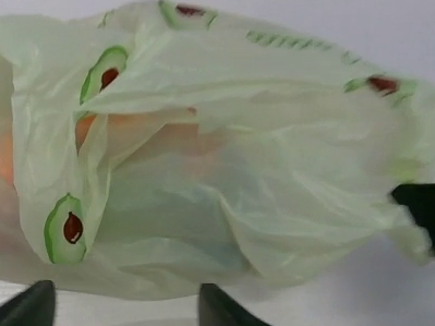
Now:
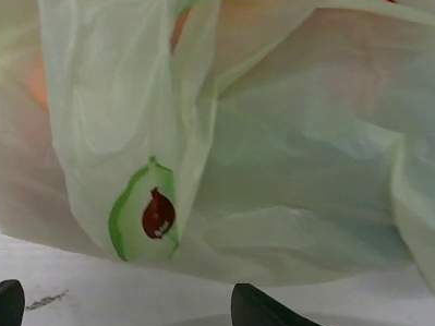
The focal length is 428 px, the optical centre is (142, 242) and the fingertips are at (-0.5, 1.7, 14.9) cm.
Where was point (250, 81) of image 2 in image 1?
[131, 161]
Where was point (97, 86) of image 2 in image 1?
[38, 153]
